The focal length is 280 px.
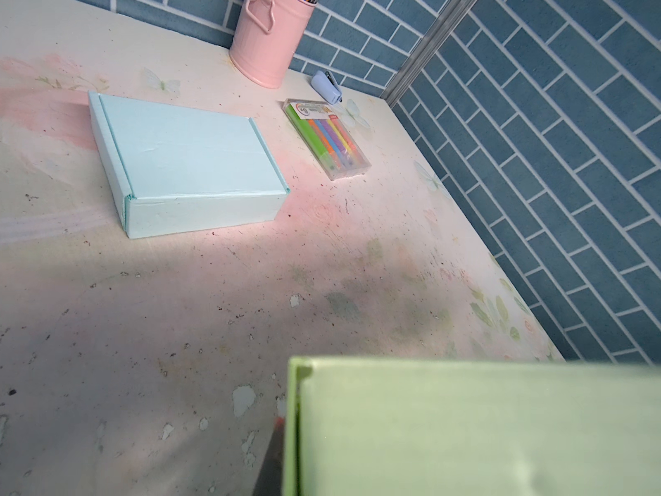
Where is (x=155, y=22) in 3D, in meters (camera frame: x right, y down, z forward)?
(-0.262, -0.312, 0.410)

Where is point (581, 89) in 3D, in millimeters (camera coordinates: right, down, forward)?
(454, -268, 602)

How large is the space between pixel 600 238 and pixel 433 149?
0.380m

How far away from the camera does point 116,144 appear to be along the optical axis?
0.662 feet

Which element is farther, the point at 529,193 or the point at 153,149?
the point at 529,193

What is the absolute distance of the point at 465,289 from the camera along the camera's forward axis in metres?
0.509

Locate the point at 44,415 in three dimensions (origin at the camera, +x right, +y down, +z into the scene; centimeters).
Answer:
(-16.3, 8.9, 13.2)

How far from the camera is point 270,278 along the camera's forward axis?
10.79 inches

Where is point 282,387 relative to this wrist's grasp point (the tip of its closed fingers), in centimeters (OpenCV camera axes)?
(-2.9, 5.3, 13.5)

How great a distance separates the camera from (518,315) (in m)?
0.582

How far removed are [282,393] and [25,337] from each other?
0.581 ft

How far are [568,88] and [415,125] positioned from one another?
0.301m

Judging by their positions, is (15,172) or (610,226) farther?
(610,226)

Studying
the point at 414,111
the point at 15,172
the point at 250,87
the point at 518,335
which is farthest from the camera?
the point at 414,111

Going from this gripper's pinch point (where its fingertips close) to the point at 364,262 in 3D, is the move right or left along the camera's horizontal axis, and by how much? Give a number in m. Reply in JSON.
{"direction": "right", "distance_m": 0.056}

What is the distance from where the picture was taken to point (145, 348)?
179mm

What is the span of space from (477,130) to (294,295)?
0.652 metres

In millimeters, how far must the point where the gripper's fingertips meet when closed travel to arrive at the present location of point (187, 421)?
130

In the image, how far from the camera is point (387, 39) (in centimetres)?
69.2

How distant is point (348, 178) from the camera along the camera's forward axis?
0.469 metres

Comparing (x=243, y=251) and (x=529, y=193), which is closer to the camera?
(x=243, y=251)

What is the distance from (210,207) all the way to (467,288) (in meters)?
0.452

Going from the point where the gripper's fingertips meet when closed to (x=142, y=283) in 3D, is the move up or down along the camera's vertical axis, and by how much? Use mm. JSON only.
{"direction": "up", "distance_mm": 32}

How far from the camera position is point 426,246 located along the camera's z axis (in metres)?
0.505

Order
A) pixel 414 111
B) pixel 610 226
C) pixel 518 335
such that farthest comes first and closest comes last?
pixel 414 111
pixel 610 226
pixel 518 335

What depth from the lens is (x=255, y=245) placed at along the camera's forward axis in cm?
28.4

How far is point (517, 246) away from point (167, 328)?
2.424ft
